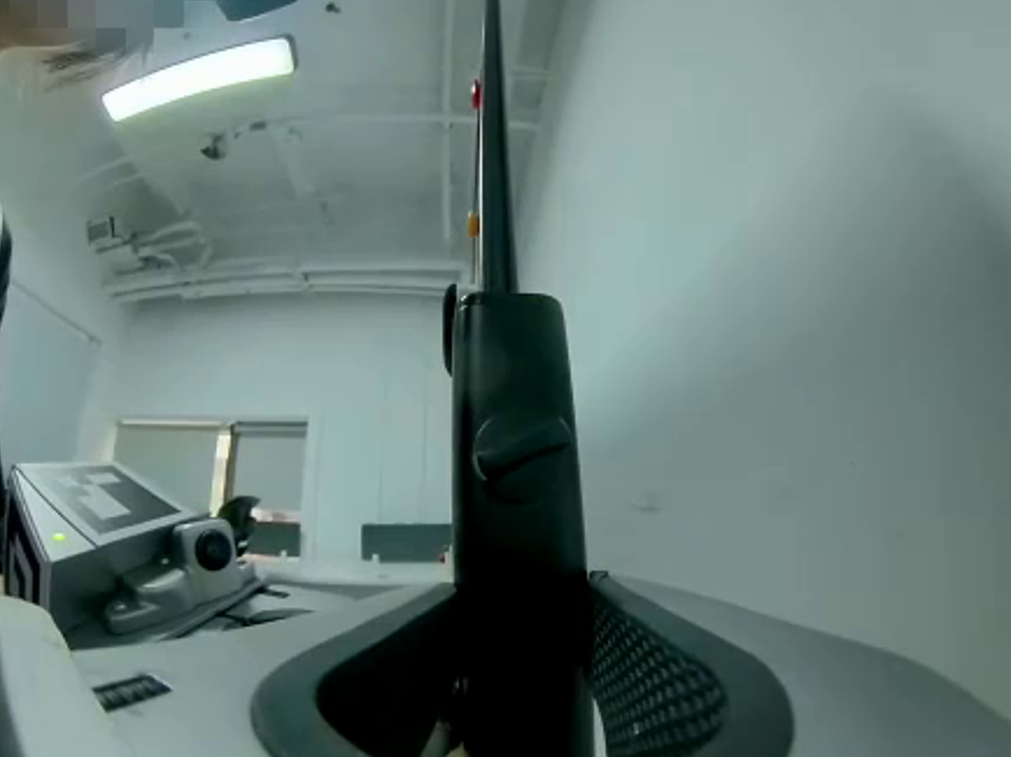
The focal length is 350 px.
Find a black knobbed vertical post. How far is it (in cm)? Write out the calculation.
Position in the image: (515, 478)
Endpoints: (454, 471), (578, 468)
Apparent span = √((578 - 454)² + (471 - 468)²) = 124 px
True span ≈ 3.5 cm
Distance = focal length · true span / apparent span = 350 · 3.5 / 124 = 9.9 cm
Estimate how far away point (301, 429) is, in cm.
223.2
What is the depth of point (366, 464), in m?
2.167
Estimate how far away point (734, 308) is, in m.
0.474
